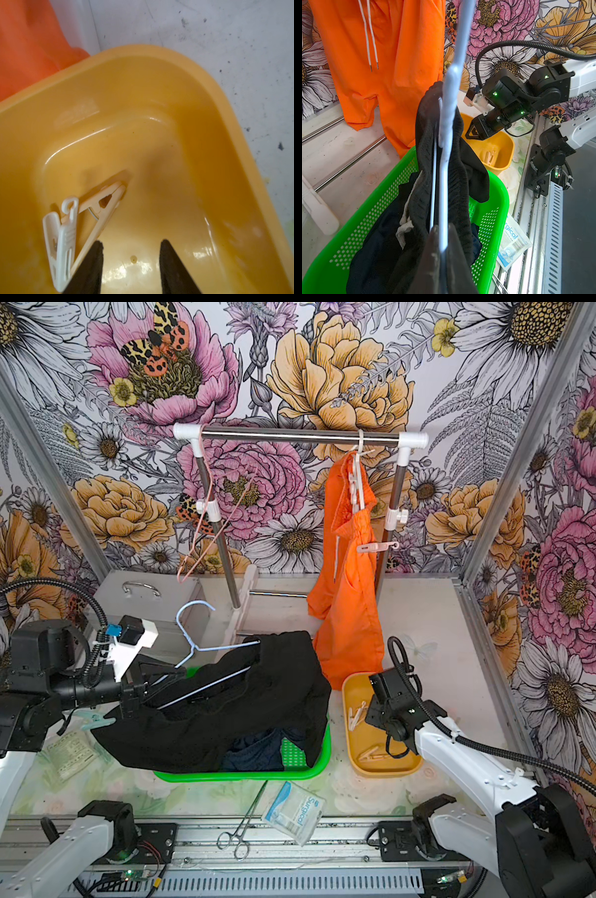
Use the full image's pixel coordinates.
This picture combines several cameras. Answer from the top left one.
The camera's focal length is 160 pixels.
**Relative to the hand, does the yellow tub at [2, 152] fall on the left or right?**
left

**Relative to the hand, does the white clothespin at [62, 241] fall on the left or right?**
left

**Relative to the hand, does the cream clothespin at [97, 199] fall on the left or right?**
left

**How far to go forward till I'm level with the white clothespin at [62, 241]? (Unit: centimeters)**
1.5 centimeters

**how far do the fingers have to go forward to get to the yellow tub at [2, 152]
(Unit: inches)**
1.5 inches

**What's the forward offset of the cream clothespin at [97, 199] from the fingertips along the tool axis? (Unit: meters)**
0.037 meters

